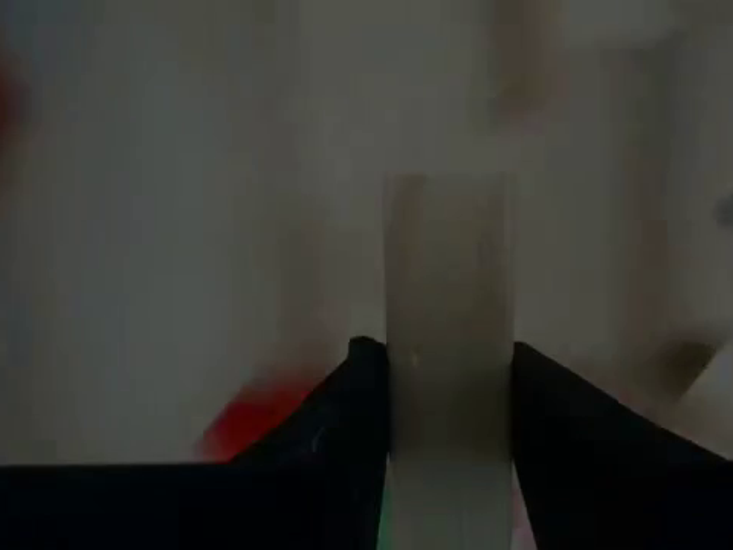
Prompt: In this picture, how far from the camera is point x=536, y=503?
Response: 8.2 cm.

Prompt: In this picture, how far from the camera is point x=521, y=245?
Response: 18.3 cm.

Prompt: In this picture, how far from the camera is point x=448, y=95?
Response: 17.8 cm.

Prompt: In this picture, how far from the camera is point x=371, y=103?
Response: 18.1 cm.

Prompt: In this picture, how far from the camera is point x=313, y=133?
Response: 18.5 cm.

